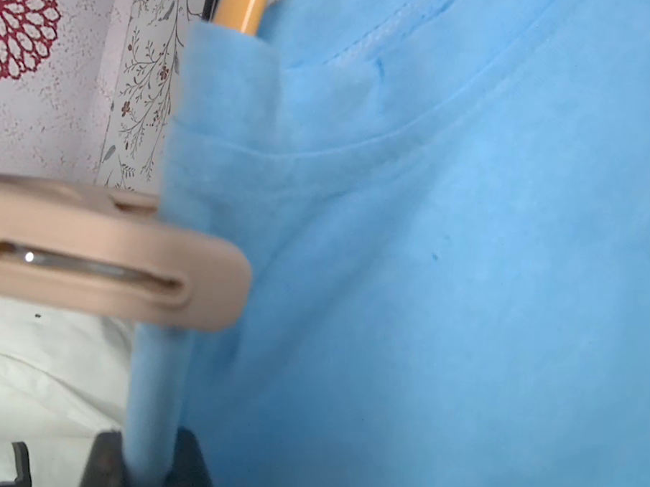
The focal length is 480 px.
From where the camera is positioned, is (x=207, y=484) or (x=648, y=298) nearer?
(x=207, y=484)

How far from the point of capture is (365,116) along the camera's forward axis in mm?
112

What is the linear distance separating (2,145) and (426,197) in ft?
1.730

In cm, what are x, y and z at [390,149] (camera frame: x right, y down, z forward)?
(1.3, -2.0, 11.7)

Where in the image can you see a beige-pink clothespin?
(67,262)

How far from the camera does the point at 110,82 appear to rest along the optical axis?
1.850 feet

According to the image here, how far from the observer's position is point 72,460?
11.86 inches

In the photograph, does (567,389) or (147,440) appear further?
(567,389)

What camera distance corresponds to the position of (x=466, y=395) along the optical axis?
0.130m

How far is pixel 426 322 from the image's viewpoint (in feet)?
0.414

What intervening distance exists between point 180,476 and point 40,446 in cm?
28.2

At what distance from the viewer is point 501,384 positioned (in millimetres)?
132

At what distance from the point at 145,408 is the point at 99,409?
281mm

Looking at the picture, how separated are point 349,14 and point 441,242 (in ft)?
0.173

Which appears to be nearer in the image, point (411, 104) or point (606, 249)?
point (411, 104)

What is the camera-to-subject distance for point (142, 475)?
7.0cm

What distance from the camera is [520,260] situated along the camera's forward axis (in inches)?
5.20

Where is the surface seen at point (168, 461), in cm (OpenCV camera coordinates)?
(-2.3, 3.1, 7.2)
